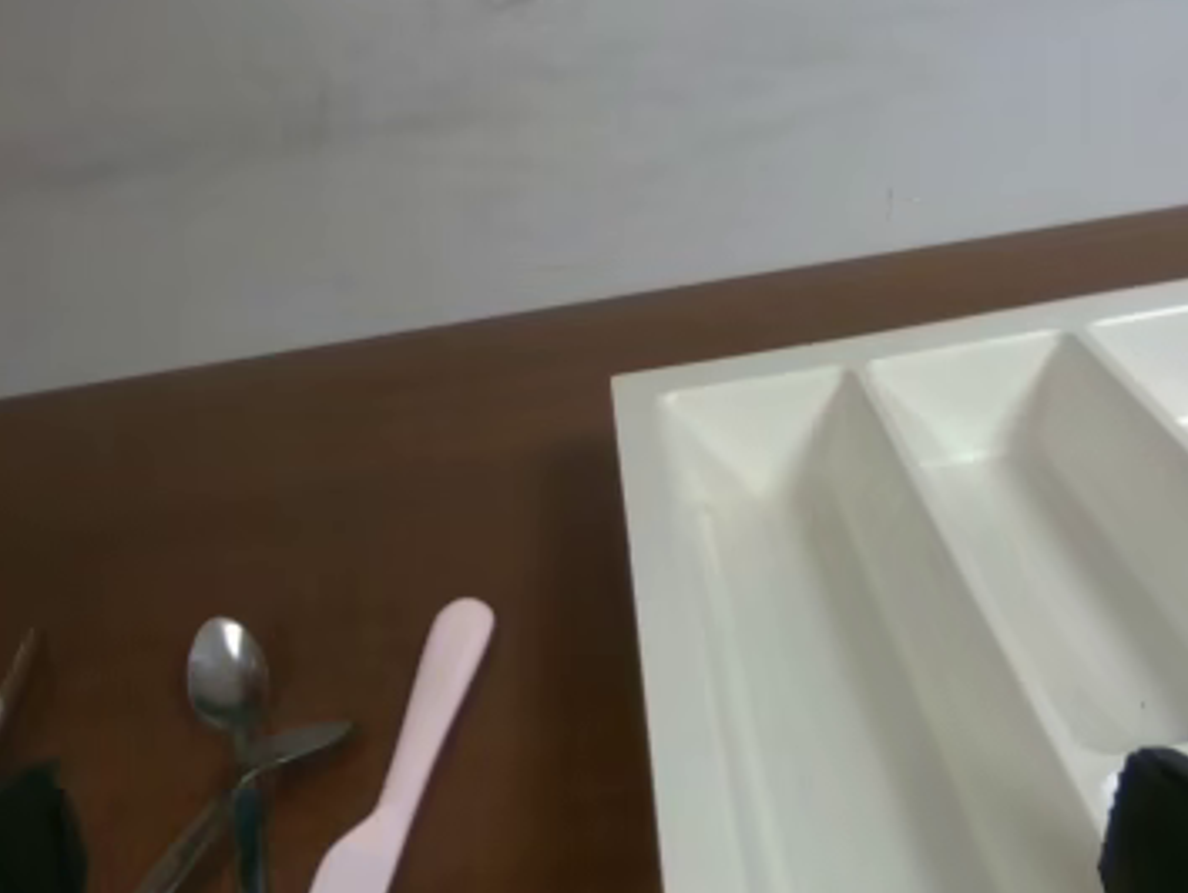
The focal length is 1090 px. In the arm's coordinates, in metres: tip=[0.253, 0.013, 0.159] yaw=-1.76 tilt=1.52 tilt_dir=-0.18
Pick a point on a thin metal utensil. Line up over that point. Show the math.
Thin metal utensil: at (303, 743)
Going straight down, the gripper lands: below the picture
Gap right in the picture ≈ -0.124 m
Gap up in the picture ≈ 0.190 m
Picture right, in the arm's axes = (cos(yaw), sin(yaw)) = (cos(-1.76), sin(-1.76)) = (-0.188, -0.982)
Picture up, in the arm's axes = (-sin(yaw), cos(yaw)) = (0.982, -0.188)
Move = gap right · picture right + gap up · picture up = -0.124 · (-0.188, -0.982) + 0.190 · (0.982, -0.188) = (0.210, 0.086) m
Goal = tip + move = (0.253, 0.013) + (0.210, 0.086) = (0.463, 0.099) m
Length of the move = √(0.210² + 0.086²) = 0.227 m
Lined up to begin with (within 0.02 m)? 0.227 ≥ 0.02, so no
